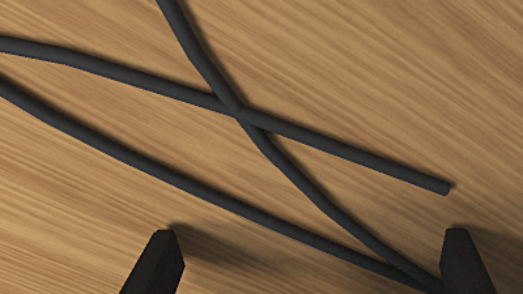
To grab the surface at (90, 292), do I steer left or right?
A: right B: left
B
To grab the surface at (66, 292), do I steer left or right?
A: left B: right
A
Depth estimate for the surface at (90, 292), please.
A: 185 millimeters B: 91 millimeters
A
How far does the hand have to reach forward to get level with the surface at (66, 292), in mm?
6 millimeters
